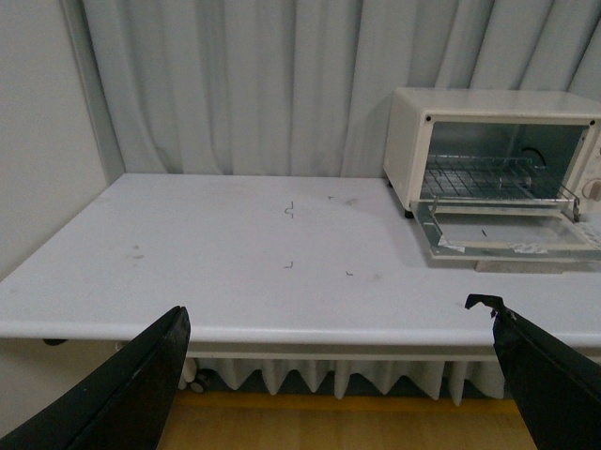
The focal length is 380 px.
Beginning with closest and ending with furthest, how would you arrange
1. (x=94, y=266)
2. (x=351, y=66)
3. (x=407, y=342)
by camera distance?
(x=407, y=342) < (x=94, y=266) < (x=351, y=66)

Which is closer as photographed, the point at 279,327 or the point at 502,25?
the point at 279,327

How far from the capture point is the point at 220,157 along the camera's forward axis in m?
0.813

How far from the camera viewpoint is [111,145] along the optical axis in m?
0.792

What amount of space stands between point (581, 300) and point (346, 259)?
31.9cm

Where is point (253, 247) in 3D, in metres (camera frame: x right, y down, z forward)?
(-0.075, 0.027, 0.599)

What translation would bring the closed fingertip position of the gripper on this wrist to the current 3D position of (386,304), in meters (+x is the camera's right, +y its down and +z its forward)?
(0.103, 0.074, 0.383)

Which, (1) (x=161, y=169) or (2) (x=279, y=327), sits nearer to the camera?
(2) (x=279, y=327)

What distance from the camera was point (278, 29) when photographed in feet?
2.237

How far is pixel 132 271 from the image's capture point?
538 millimetres

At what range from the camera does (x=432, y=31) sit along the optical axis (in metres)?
0.684

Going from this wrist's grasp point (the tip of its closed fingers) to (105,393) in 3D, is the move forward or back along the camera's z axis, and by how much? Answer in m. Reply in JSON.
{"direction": "back", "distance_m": 0.033}

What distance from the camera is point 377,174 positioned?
81.1cm

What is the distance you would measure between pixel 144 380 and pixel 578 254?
60.7 cm

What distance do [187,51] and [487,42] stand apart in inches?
21.87

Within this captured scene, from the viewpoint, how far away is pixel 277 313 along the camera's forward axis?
468 mm

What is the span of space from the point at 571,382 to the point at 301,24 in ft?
2.374

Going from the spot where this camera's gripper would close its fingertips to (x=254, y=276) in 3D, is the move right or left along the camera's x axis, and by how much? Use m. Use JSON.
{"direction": "left", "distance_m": 0.073}

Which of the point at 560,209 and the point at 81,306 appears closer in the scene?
the point at 81,306

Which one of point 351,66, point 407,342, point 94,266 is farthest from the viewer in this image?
point 351,66

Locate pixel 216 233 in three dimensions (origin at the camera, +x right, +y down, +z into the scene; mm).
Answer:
(-142, 6, 638)

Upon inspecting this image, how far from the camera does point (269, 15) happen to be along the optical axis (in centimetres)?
66.8

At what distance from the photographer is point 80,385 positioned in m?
0.070

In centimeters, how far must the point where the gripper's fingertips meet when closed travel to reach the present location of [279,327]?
36.0

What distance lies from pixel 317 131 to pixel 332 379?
64.7 cm

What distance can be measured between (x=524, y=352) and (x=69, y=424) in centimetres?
9.6

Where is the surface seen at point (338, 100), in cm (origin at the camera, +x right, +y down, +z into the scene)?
(7.6, -25.8, 74.4)
